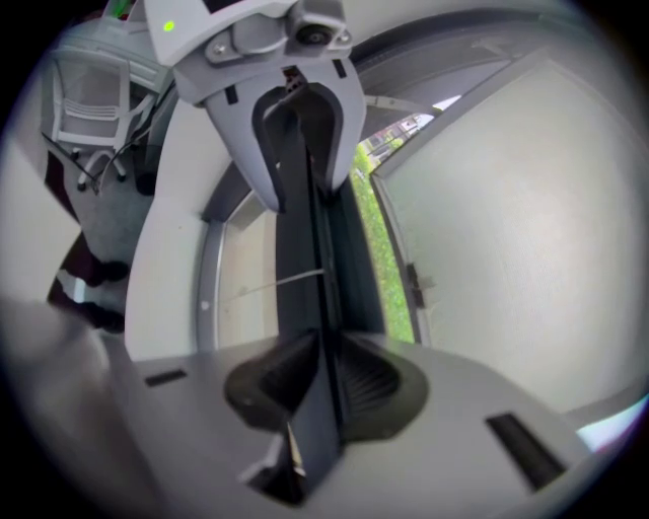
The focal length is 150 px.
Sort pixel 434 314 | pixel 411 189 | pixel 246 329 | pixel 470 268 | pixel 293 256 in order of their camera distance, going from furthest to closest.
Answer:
pixel 246 329, pixel 411 189, pixel 434 314, pixel 470 268, pixel 293 256

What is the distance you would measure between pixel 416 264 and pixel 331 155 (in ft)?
1.208

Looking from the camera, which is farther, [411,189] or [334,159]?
[411,189]

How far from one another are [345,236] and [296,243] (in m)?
0.053

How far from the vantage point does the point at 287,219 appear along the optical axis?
186 mm

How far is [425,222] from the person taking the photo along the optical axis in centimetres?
36.7

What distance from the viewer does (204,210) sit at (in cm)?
60.9

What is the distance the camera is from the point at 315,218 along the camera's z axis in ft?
0.488

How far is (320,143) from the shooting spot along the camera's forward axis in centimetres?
11.6

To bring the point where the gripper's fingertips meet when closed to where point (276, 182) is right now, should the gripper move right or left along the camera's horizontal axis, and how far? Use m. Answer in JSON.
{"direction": "left", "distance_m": 0.031}

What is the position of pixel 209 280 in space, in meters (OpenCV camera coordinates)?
(-0.507, 0.108, 0.557)

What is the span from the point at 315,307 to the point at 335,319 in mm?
19

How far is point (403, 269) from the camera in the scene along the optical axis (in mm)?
374

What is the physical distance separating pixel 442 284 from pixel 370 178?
0.404 m

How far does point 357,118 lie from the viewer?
0.301 ft

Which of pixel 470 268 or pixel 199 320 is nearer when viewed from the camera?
pixel 470 268

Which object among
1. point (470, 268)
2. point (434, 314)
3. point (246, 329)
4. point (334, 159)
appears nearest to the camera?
point (334, 159)

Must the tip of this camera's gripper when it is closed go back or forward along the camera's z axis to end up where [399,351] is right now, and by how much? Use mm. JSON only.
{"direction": "back", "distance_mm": 43}

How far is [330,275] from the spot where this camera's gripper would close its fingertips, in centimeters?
4.4

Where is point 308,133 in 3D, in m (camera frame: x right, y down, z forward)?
(-0.018, -0.115, 0.121)

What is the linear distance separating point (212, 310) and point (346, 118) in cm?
73.9

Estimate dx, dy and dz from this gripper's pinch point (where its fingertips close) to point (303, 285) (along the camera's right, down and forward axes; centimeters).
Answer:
(-1.5, -2.5, 3.3)

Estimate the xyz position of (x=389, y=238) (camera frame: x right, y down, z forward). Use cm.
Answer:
(17.7, -4.7, 41.5)

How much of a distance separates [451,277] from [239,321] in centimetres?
74.5

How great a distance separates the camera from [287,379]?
0.220 feet

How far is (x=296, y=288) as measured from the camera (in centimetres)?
14.5
